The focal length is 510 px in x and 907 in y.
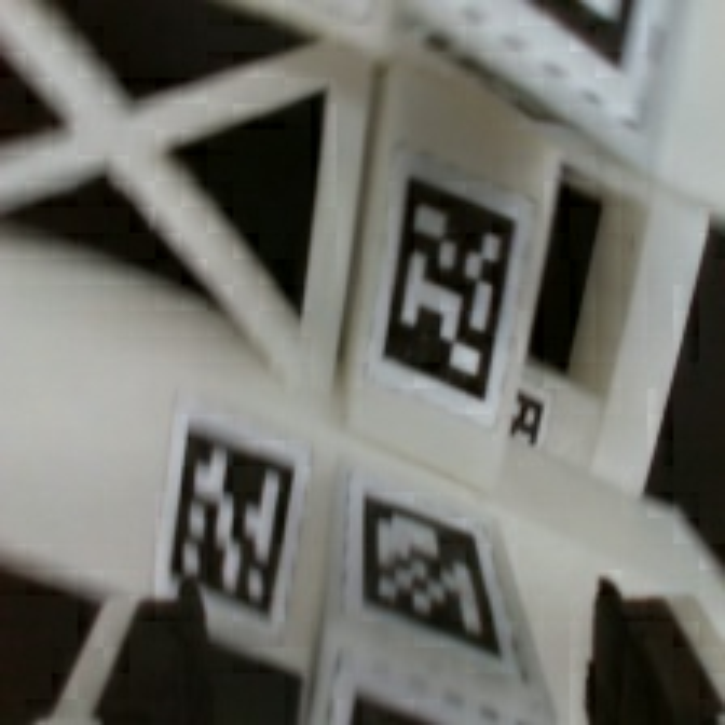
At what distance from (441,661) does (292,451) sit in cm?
3.8

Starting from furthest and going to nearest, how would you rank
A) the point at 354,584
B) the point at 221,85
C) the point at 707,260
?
the point at 707,260, the point at 221,85, the point at 354,584

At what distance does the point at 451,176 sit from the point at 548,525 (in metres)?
0.044

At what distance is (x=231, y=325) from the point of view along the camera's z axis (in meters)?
0.110

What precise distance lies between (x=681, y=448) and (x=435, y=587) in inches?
6.34

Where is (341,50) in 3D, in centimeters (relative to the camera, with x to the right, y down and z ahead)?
(-0.5, -3.1, 9.3)

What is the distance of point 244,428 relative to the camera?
0.095 metres

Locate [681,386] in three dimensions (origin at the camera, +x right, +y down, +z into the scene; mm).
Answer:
(117, 6, 191)

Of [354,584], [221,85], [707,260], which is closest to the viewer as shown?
[354,584]

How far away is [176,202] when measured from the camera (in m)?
0.098

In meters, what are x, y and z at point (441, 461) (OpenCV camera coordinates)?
(0.014, 0.011, 0.098)

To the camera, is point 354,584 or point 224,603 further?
point 224,603

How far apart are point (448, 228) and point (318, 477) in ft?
0.117

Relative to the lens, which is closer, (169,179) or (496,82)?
(496,82)

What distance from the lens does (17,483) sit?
0.094 m

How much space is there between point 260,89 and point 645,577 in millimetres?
90

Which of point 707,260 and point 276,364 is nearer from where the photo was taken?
point 276,364

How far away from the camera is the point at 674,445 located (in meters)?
0.196

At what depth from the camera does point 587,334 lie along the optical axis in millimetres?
190

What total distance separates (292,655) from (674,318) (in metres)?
0.139

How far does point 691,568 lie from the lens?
107 millimetres

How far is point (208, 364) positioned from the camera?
0.322 ft

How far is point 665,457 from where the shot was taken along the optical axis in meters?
0.197
